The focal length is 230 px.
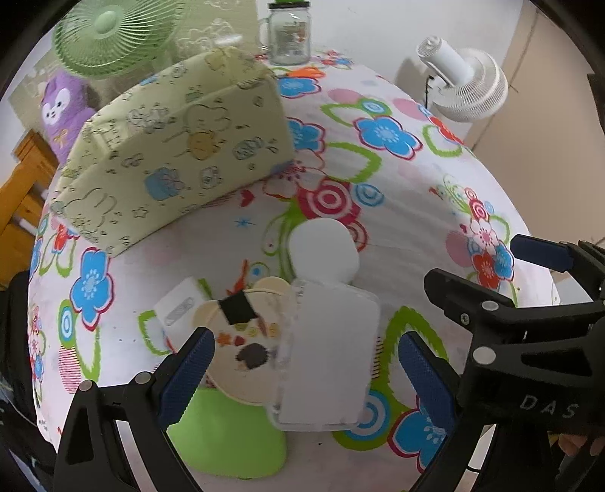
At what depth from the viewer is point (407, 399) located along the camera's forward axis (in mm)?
135

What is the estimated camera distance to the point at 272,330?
13.5cm

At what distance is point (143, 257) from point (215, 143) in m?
0.121

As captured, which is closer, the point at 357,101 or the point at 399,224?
the point at 399,224

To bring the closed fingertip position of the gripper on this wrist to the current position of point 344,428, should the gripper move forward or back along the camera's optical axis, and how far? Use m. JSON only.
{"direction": "back", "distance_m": 0.025}

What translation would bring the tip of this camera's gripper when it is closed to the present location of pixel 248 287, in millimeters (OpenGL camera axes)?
(-41, 18, -36)

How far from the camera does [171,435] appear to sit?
11.7 centimetres

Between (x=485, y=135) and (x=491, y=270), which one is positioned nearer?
(x=491, y=270)

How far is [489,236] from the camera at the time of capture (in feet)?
0.598

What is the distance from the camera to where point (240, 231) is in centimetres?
18.2

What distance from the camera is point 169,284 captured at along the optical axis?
0.547ft

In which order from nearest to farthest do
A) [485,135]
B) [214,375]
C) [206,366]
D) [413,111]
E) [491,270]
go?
[206,366], [214,375], [491,270], [413,111], [485,135]

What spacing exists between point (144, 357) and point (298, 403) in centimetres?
13.4

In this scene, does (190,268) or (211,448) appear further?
(190,268)

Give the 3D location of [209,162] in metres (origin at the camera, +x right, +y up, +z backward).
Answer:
(-0.070, 0.075, -0.149)

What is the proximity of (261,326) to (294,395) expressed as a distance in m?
0.047

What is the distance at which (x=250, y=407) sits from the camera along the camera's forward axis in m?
0.130

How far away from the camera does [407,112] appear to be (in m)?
0.253

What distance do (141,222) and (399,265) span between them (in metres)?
0.217

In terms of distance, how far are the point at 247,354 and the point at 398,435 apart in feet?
0.408

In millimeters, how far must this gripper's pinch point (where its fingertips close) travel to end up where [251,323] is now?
31

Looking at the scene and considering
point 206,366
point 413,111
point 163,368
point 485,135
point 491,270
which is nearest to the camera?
point 163,368

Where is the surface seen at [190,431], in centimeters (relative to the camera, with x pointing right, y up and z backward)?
(-8.3, -12.0, -12.0)

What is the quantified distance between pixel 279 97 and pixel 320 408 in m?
0.193

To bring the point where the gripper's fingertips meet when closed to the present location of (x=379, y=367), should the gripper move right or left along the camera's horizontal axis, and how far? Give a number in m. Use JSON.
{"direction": "right", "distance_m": 0.052}

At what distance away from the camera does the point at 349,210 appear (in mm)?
189

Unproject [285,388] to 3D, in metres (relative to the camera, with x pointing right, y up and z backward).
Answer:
(-0.010, -0.061, -0.103)
